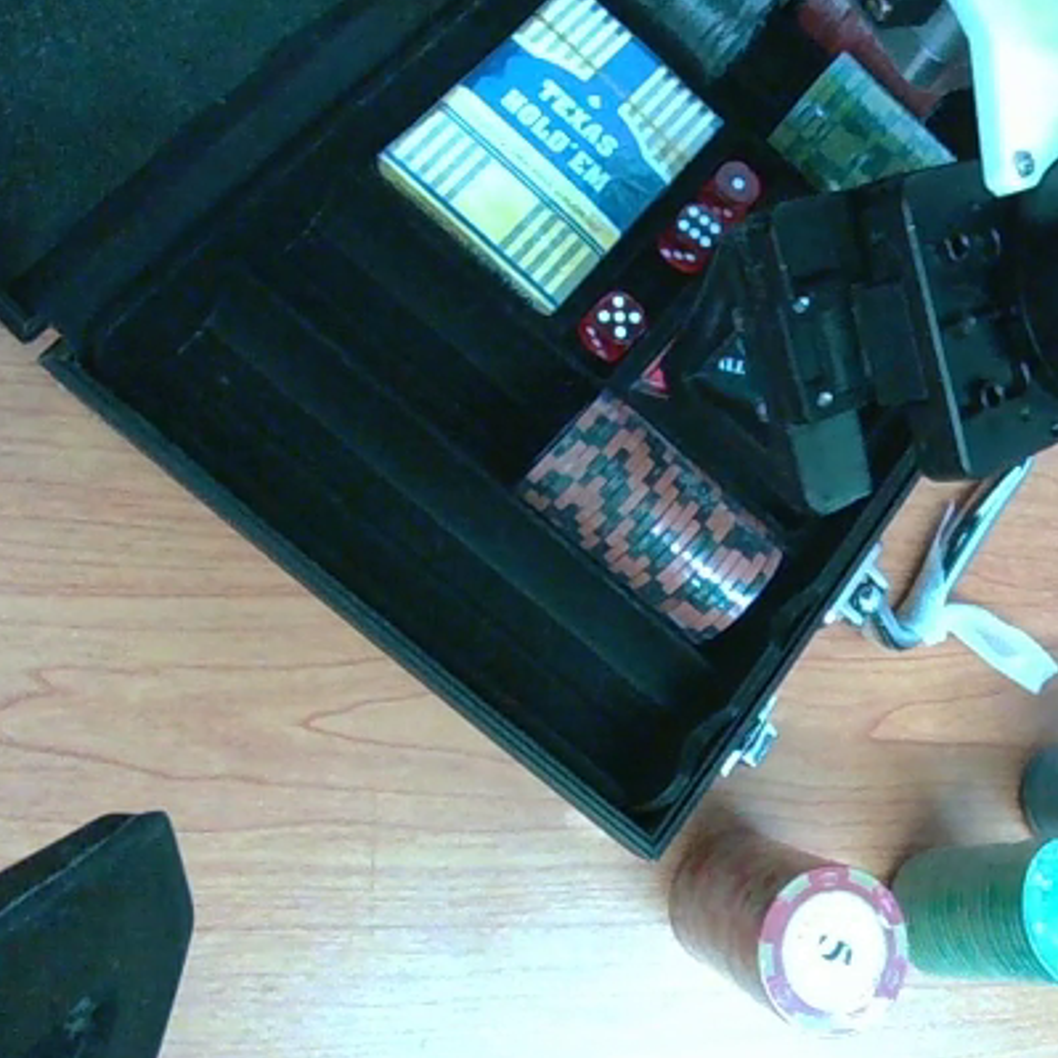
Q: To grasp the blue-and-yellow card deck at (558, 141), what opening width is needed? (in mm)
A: roughly 64 mm
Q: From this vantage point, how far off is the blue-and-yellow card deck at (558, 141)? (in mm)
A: roughly 307 mm
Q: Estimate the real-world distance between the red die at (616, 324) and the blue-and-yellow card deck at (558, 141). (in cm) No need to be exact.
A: roughly 6 cm
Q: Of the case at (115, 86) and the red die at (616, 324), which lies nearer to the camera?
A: the case
